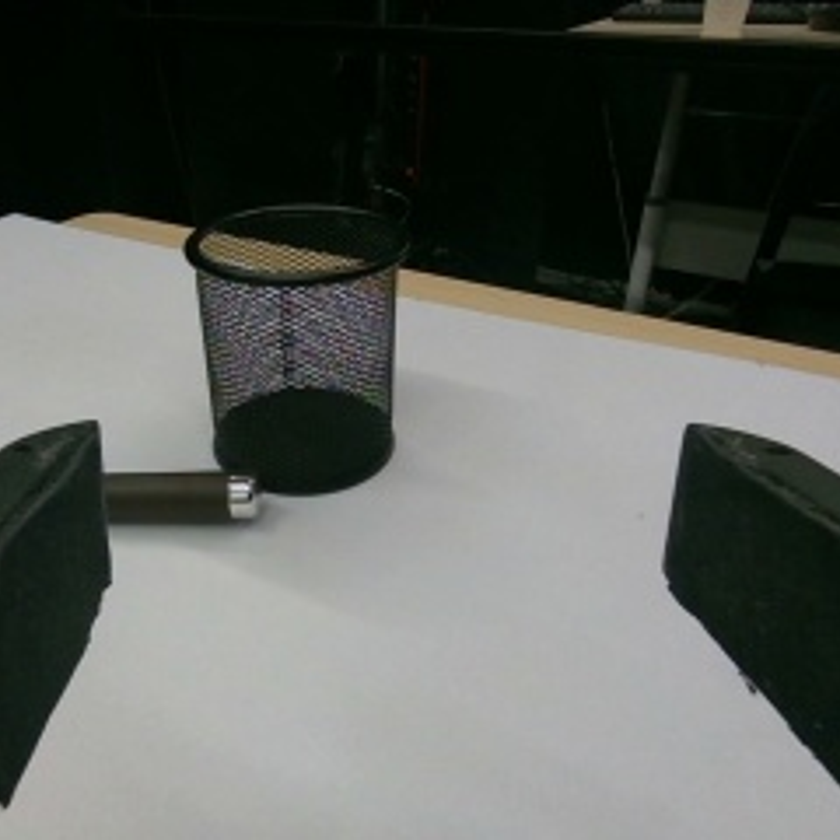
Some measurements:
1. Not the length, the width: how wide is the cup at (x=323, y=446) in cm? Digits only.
7.6
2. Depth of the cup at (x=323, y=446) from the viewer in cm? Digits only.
31.0
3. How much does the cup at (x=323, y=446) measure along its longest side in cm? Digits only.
12.4
